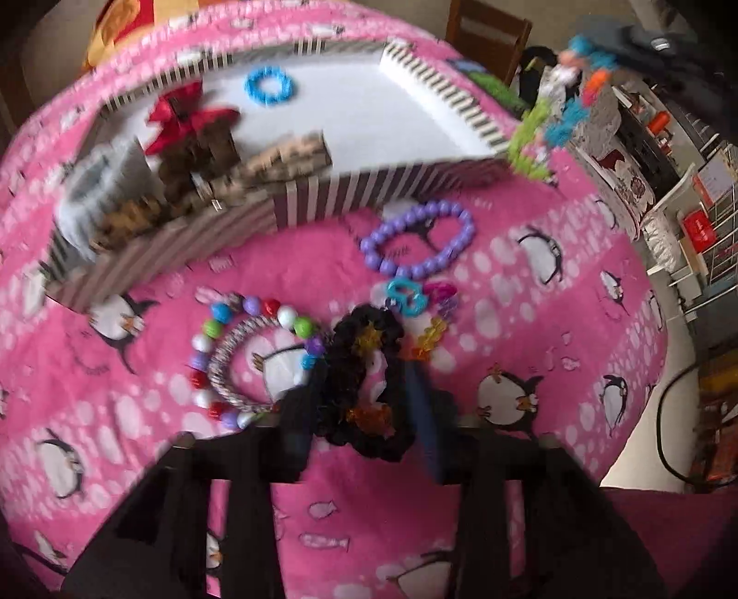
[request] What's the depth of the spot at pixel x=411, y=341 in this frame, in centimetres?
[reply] 14.9
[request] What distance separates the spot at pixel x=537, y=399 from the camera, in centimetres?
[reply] 15.0
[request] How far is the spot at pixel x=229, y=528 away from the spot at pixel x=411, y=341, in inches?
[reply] 4.9
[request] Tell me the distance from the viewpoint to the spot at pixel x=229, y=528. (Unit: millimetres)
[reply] 41
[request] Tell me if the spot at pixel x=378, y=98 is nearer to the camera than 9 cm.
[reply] No.
